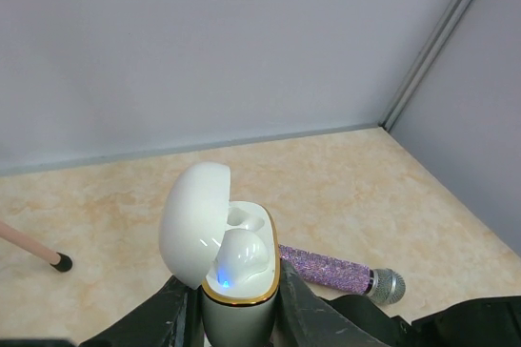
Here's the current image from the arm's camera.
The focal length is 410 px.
Work out how long the charging case seen at <218, 247> is. Use centimeters. Tell me briefly.
Answer:
About 5.2 cm.
Ranking the purple glitter microphone seen at <339, 274> and the charging case seen at <218, 247> by distance from the camera, which comes out farther? Answer in a sentence.
Answer:
The purple glitter microphone is farther.
